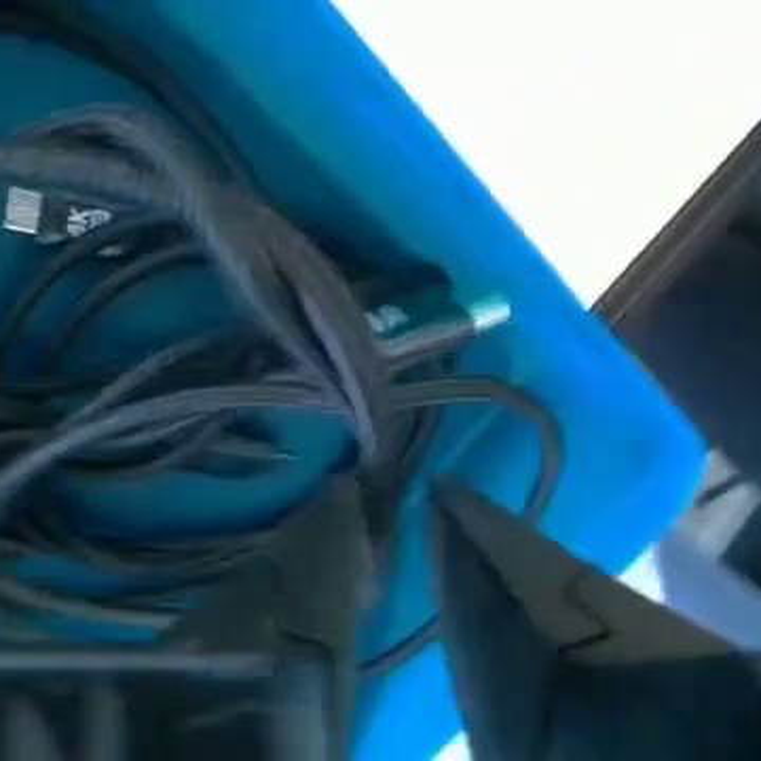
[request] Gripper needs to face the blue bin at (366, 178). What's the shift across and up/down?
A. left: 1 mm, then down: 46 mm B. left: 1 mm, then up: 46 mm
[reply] B.
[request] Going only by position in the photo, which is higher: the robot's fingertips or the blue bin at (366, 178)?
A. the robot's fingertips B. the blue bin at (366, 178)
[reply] B.
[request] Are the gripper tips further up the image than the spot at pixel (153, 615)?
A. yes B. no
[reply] A.
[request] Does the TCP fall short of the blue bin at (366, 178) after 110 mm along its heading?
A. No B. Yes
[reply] A.
